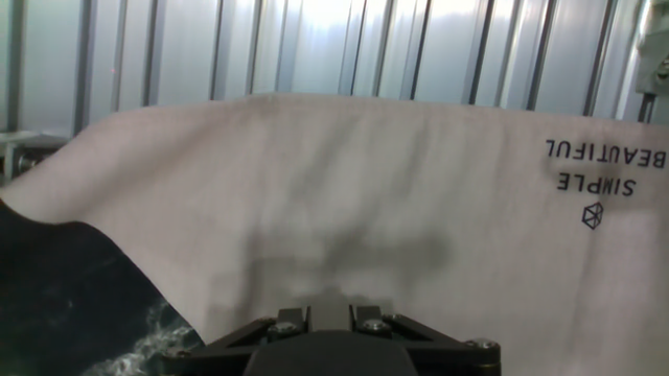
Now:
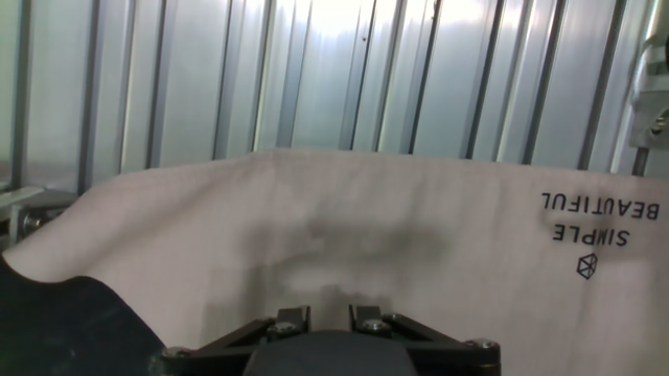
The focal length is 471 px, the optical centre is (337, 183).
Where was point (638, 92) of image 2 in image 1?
[643, 35]
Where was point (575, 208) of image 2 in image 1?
[580, 156]
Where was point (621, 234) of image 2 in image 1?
[627, 183]
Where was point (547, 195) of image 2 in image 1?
[551, 143]
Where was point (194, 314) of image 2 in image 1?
[193, 264]
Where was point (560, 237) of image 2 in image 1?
[565, 186]
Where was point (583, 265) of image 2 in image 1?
[589, 215]
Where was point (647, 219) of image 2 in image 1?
[654, 168]
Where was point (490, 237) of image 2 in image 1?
[493, 186]
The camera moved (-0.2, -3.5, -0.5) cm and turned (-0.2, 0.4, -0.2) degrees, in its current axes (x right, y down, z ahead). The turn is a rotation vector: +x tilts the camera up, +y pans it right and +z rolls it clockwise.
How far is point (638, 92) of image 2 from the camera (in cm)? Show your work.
In image 1: (643, 35)
Lens distortion: small
With the camera's turn undone = (643, 35) rotated by (0.2, -0.4, 0.2) degrees = (639, 35)
Disparity in y = 35 - 92 = -57 px
Pixels from centre = 35 - 183 = -148 px
Depth = (focal length * move down - pixels from centre * move ahead) / disparity = (471 * (-3.5) - (-148) * (-0.5)) / (-57) = (-1648.5 - 74) / (-57) = -1722.5 / (-57) = 30.2 cm
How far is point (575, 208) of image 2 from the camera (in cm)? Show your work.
In image 1: (580, 156)
Lens distortion: small
With the camera's turn undone = (580, 156) rotated by (0.2, -0.4, 0.2) degrees = (576, 155)
Disparity in y = 155 - 208 = -53 px
Pixels from centre = 155 - 183 = -28 px
Depth = (focal length * move down - pixels from centre * move ahead) / disparity = (471 * (-3.5) - (-28) * (-0.5)) / (-53) = (-1648.5 - 14) / (-53) = -1662.5 / (-53) = 31.4 cm
